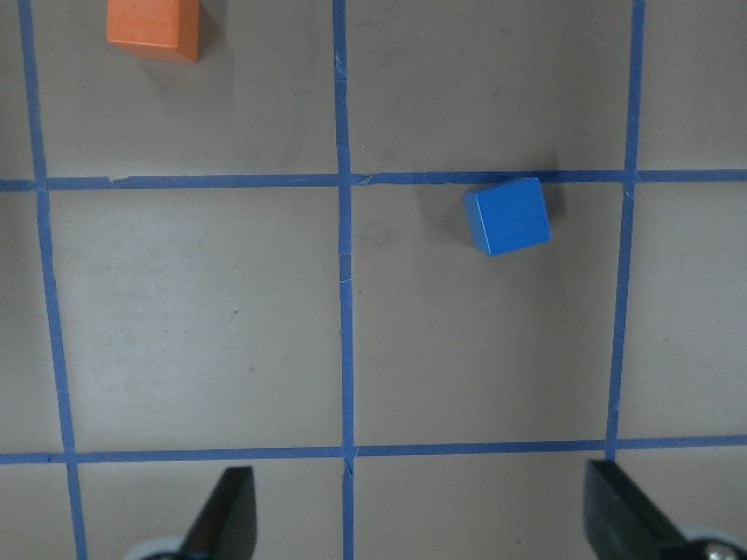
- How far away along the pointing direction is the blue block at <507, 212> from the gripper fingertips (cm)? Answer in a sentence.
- The along-axis distance from the fingertips to the blue block at <507, 212> works out to 25.6 centimetres.
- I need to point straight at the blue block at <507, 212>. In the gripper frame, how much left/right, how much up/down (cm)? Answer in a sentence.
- The alignment correction needed for the blue block at <507, 212> in the gripper's own frame is 8.5 centimetres right and 8.0 centimetres up.
